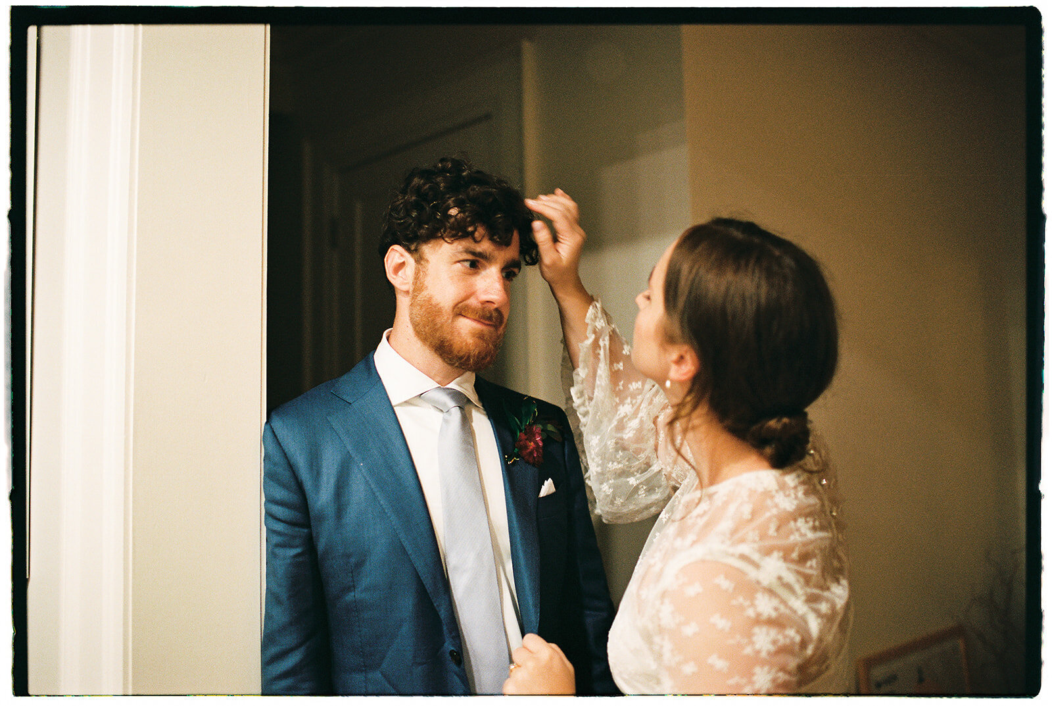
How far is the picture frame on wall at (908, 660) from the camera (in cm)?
140.9
